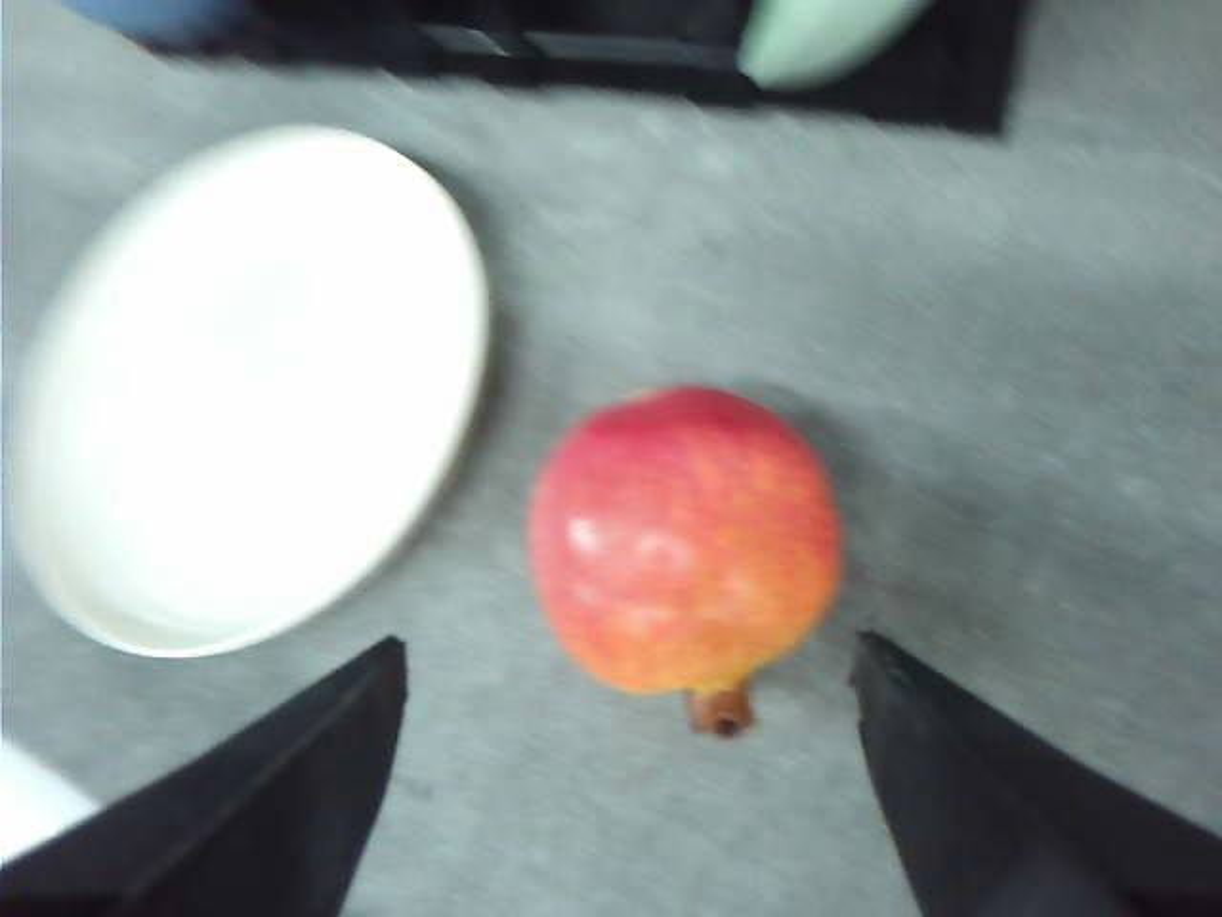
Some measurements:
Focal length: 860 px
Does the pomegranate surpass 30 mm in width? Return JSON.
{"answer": true}
